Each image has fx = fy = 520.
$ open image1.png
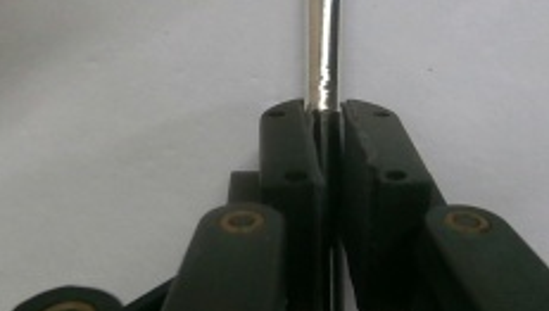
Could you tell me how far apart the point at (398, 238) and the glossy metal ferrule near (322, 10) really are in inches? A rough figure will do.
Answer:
2 inches.
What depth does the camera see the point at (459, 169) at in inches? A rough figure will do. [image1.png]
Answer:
4 inches.
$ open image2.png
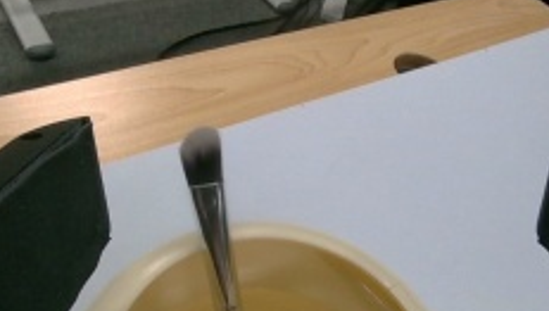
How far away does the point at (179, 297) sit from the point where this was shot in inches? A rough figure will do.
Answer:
6 inches.
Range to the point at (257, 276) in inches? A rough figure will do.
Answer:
6 inches.
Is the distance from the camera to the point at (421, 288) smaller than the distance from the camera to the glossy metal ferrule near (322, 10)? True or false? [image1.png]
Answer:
True.
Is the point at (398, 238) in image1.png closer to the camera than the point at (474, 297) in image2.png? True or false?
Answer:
True.
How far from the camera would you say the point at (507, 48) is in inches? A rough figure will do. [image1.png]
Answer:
5 inches.
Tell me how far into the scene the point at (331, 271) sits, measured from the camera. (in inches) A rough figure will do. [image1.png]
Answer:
4 inches.
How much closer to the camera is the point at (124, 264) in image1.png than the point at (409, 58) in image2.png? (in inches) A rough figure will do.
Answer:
14 inches.
